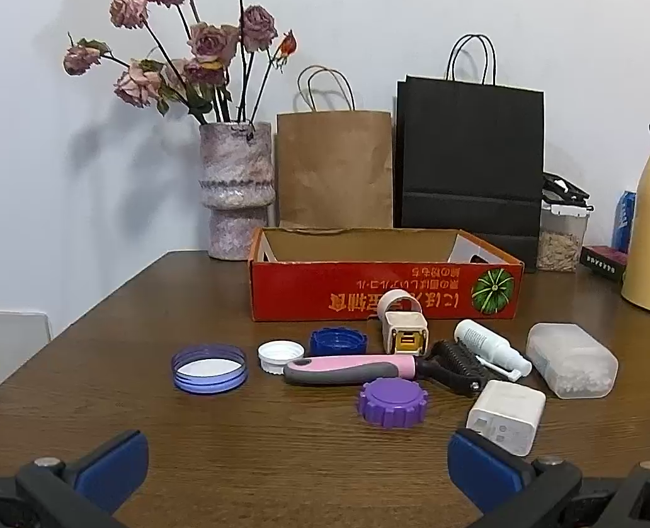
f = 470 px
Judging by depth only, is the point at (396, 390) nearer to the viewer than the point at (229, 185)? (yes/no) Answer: Yes.
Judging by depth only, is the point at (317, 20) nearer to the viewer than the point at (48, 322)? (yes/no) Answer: Yes.
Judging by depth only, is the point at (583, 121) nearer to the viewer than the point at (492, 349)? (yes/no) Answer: No.
